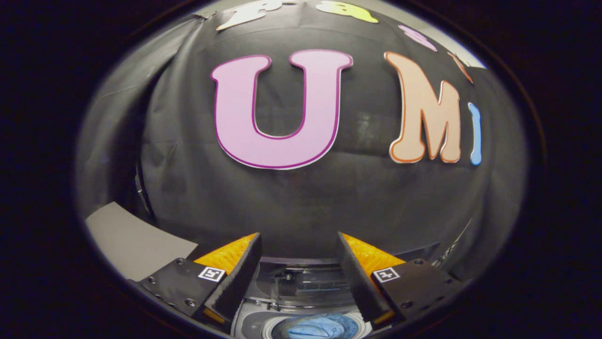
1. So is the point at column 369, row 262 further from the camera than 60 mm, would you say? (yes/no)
Yes
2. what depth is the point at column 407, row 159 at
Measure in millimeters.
297
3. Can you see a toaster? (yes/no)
No
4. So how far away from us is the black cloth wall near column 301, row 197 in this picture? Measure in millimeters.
339
